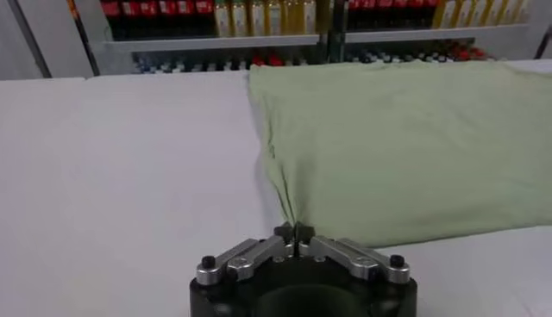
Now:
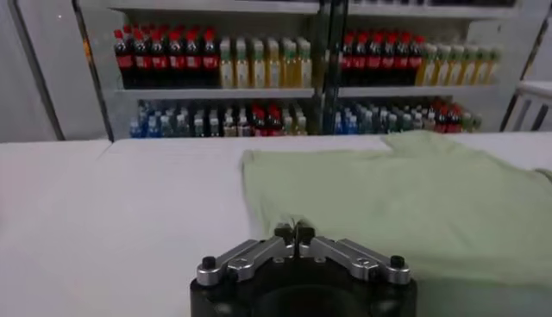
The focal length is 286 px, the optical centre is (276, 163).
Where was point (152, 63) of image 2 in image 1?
[140, 9]
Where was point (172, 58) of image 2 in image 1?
[161, 3]
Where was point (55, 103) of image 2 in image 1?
[50, 66]
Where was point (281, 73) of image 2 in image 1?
[282, 17]
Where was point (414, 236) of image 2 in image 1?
[429, 156]
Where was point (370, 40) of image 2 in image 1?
out of view
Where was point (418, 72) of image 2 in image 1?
[436, 12]
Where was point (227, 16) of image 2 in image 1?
out of view
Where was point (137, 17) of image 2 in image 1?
out of view
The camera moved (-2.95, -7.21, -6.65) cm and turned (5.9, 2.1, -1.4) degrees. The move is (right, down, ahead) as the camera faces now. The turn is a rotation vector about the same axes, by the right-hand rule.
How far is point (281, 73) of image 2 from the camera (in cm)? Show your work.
Match in image 1: (282, 17)
Lens distortion: small
With the camera's turn undone = (282, 17) rotated by (-5.9, -2.1, 1.4) degrees = (275, 52)
Disparity in y = 52 - 73 = -21 px
Pixels from centre = 52 - 163 = -111 px
Depth = (focal length × move down - pixels from centre × move ahead) / disparity = (286 × (-7.21) - (-111) × (-6.65)) / (-21) = (-2062.06 - 738.15) / (-21) = -2800.21 / (-21) = 133.3 cm
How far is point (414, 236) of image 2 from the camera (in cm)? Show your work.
Match in image 1: (429, 156)
Lens distortion: small
With the camera's turn undone = (429, 156) rotated by (-5.9, -2.1, 1.4) degrees = (416, 189)
Disparity in y = 189 - 236 = -47 px
Pixels from centre = 189 - 163 = 26 px
Depth = (focal length × move down - pixels from centre × move ahead) / disparity = (286 × (-7.21) - 26 × (-6.65)) / (-47) = (-2062.06 - (-172.9)) / (-47) = -1889.16 / (-47) = 40.2 cm
